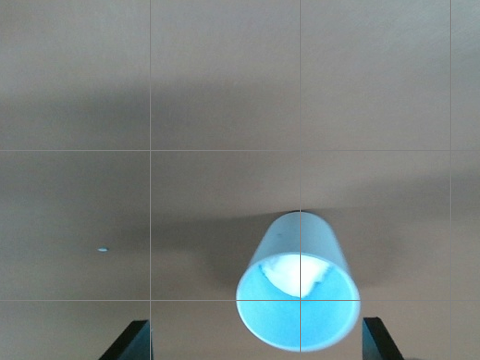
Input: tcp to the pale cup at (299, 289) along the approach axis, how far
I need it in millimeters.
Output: 115
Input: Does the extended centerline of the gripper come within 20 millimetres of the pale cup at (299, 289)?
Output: no
